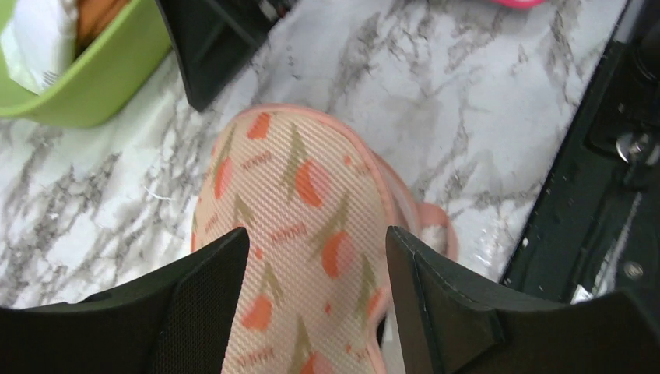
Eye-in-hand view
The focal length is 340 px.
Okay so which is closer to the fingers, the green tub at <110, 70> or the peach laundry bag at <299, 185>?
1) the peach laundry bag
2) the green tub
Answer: 1) the peach laundry bag
